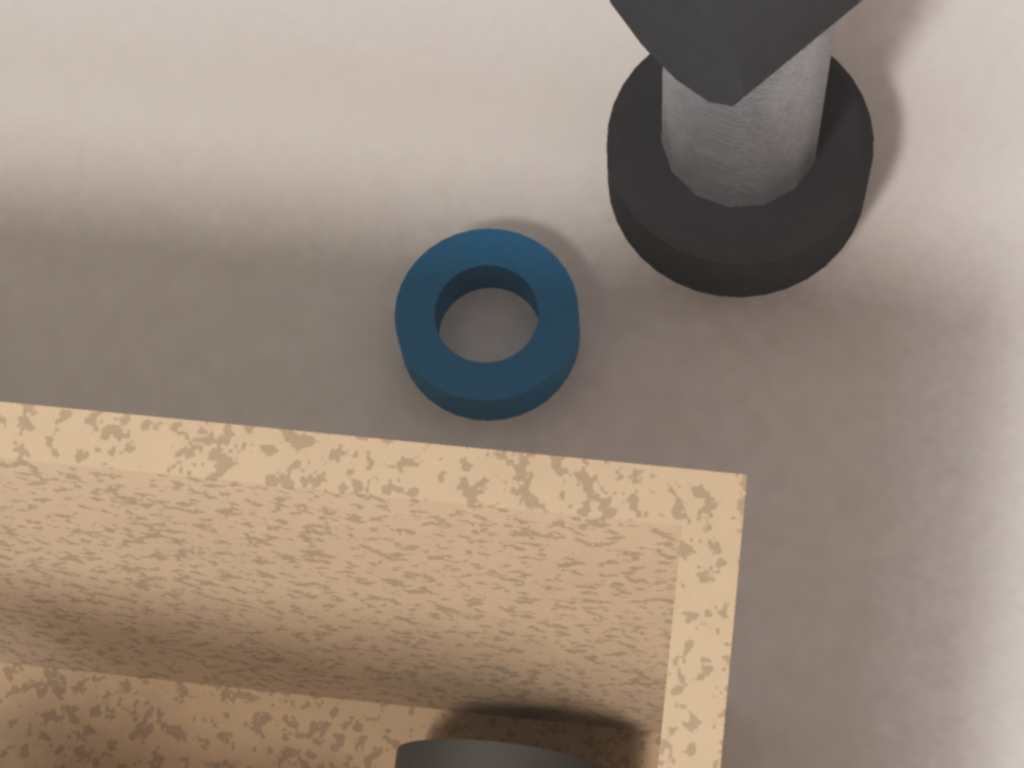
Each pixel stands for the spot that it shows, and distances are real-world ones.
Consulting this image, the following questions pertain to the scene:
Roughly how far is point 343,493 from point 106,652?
0.21 metres

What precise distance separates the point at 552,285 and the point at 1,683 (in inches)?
8.08

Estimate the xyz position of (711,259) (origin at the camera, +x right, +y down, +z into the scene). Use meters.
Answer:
(0.060, -0.038, 0.764)

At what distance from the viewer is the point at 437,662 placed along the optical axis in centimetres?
69.1

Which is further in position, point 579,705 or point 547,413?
point 547,413

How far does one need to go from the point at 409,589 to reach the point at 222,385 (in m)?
0.19

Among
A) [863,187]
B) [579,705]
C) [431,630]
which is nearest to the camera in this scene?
[431,630]

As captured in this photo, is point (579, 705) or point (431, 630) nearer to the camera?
point (431, 630)

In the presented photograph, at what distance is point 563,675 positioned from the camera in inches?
27.09

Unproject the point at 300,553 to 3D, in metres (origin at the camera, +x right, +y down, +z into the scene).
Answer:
(-0.050, 0.040, 0.599)

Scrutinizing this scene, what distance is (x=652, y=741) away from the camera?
0.74 m

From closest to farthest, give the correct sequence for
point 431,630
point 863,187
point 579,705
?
point 431,630
point 579,705
point 863,187

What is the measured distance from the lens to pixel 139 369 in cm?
79.4

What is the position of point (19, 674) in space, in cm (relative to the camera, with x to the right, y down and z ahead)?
(-14.8, 8.7, 76.0)

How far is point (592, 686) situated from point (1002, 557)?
5.67 inches

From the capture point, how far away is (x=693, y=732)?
1.723 ft

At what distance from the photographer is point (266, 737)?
75.0 centimetres

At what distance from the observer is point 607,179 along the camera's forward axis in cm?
80.8

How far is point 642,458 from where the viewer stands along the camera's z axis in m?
0.78

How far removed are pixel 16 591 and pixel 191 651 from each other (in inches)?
2.50

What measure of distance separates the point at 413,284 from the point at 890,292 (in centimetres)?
14.9

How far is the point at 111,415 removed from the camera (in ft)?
1.82
